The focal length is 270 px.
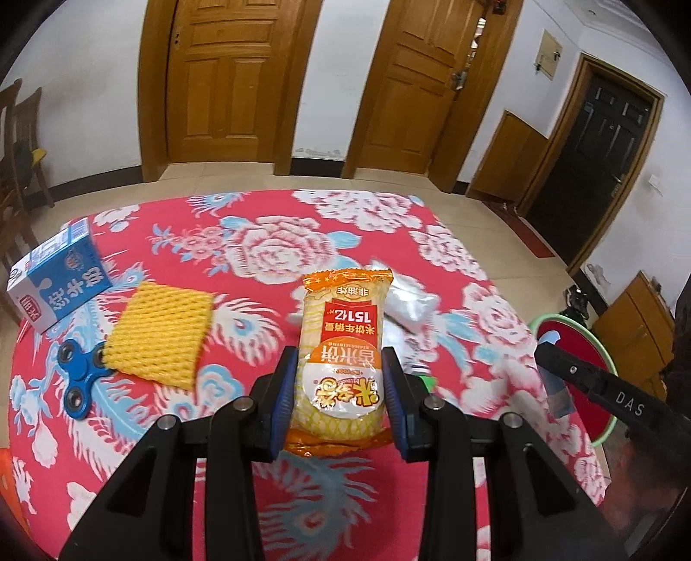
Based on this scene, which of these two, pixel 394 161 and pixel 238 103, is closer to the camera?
pixel 238 103

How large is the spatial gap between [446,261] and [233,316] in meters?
0.254

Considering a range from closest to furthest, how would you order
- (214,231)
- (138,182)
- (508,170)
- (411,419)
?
(411,419) < (214,231) < (138,182) < (508,170)

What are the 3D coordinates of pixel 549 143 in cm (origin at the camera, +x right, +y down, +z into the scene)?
(196.7, -135.9, 167.0)

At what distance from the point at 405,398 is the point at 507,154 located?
8.217 feet

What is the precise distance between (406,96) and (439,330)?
1983 millimetres

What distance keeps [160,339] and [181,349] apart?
0.019 m

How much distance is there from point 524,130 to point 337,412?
2559 millimetres

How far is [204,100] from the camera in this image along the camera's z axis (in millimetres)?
1223

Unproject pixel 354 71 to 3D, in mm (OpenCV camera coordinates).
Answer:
(69, -1231, 1159)

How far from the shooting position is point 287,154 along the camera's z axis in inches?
58.18

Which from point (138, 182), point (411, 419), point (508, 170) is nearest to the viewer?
point (411, 419)

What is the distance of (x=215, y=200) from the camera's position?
305 millimetres

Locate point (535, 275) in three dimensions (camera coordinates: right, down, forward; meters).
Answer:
(1.343, -0.071, 1.491)

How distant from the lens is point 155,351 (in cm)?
14.5

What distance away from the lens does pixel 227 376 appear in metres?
0.166

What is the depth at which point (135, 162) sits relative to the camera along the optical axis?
3.799 feet

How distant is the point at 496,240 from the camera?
166.6 centimetres

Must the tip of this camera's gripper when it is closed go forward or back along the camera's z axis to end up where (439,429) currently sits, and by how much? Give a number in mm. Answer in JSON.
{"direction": "back", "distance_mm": 66}

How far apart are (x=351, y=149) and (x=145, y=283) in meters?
1.667

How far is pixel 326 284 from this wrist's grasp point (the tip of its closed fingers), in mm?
37

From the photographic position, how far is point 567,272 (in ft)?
5.643

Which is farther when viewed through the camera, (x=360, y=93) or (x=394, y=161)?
(x=394, y=161)

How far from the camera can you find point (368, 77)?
3.965 feet

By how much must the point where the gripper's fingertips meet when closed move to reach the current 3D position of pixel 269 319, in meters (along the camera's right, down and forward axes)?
(-0.058, -0.008, 0.076)

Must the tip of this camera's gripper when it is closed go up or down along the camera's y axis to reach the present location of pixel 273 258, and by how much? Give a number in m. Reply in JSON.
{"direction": "up", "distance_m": 0.061}

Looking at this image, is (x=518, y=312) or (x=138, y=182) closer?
(x=518, y=312)
